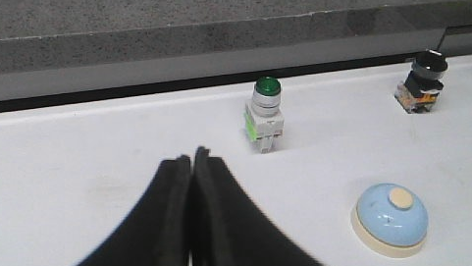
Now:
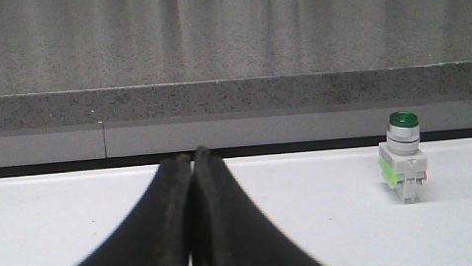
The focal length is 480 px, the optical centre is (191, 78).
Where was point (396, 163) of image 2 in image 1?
[257, 124]
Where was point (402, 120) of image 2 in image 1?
[267, 88]
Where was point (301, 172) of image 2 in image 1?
[175, 118]
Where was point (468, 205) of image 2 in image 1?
[314, 154]
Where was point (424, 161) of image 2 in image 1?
[281, 122]
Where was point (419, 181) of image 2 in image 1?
[276, 136]
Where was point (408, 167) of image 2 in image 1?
[267, 127]
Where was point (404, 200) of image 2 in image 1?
[262, 150]
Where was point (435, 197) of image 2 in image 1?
[288, 144]
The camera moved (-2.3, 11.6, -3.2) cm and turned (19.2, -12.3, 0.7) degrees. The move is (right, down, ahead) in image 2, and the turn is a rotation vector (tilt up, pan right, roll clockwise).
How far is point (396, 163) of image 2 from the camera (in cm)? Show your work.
Match in image 1: (257, 124)
Lens distortion: small
With the camera's turn undone = (257, 124) rotated by (-19.2, 12.3, -0.7) degrees = (382, 306)
Shift in y = 306 - 163 = 143 px
Pixels from centre = 306 - 78 = 228 px
Depth = (focal length * move down - pixels from centre * move ahead) / shift = (480 * 11.6 - 228 * (-3.2)) / 143 = (5568 - (-729.6)) / 143 = 6297.6 / 143 = 44.0 cm
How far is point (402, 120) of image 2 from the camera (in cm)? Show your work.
Match in image 1: (267, 88)
Lens distortion: small
With the camera's turn undone = (267, 88) rotated by (-19.2, 12.3, -0.7) degrees = (390, 261)
Shift in y = 261 - 120 = 141 px
Pixels from centre = 261 - 78 = 183 px
Depth = (focal length * move down - pixels from centre * move ahead) / shift = (480 * 11.6 - 183 * (-3.2)) / 141 = (5568 - (-585.6)) / 141 = 6153.6 / 141 = 43.6 cm
